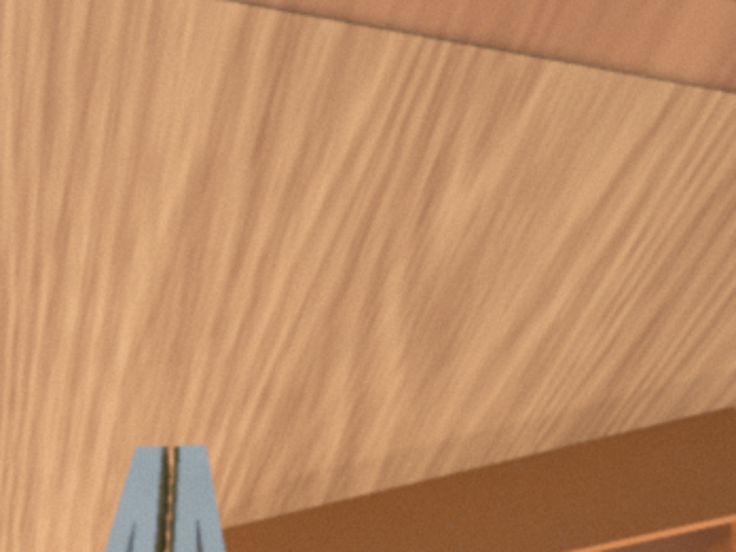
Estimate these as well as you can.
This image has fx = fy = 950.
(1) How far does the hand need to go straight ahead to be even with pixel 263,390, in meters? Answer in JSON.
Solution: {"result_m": 0.090}
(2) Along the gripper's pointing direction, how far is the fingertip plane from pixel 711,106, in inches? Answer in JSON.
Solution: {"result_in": 3.6}
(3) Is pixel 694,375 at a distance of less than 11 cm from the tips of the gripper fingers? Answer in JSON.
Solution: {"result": false}
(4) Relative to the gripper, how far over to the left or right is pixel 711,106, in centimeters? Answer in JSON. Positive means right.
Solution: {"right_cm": 11.1}
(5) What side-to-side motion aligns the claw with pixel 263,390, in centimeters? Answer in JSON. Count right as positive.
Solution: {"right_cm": 1.6}
